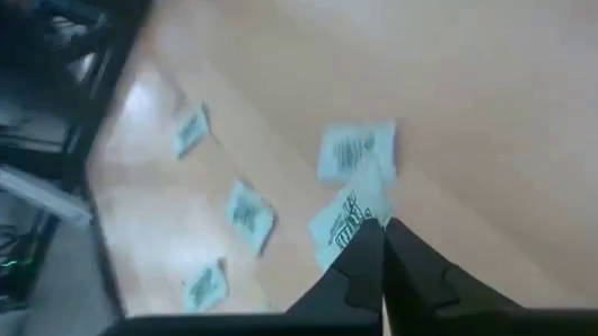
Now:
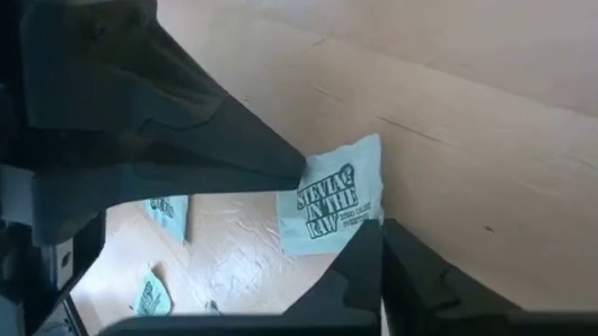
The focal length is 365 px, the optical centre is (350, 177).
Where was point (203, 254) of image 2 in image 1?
[271, 267]
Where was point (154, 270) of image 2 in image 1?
[218, 262]
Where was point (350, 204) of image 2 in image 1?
hidden
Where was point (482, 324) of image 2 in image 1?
on the gripper
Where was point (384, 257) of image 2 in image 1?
on the gripper
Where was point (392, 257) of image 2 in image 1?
on the gripper
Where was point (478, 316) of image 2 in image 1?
on the gripper
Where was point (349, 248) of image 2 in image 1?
on the gripper
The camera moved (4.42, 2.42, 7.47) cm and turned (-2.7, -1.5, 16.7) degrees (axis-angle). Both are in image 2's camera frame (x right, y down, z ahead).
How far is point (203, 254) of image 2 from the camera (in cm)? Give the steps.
In image 1: (271, 267)
Lens distortion: small
Without the rotation = (271, 267) rotated by (2.7, 1.5, -16.7) degrees = (308, 266)
Disparity in x = 308 - 203 = 105 px
Pixels from centre = 308 - 350 = -42 px
Depth = (focal length · move right - pixels from centre · move ahead) / disparity = (365 · 4.42 - (-42) · 7.47) / 105 = (1613.3 - (-313.74)) / 105 = 1927.04 / 105 = 18.4 cm
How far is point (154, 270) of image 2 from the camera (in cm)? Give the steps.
In image 1: (218, 262)
Lens distortion: small
Without the rotation = (218, 262) rotated by (2.7, 1.5, -16.7) degrees = (257, 276)
Disparity in x = 257 - 154 = 103 px
Pixels from centre = 257 - 350 = -93 px
Depth = (focal length · move right - pixels from centre · move ahead) / disparity = (365 · 4.42 - (-93) · 7.47) / 103 = (1613.3 - (-694.71)) / 103 = 2308.01 / 103 = 22.4 cm
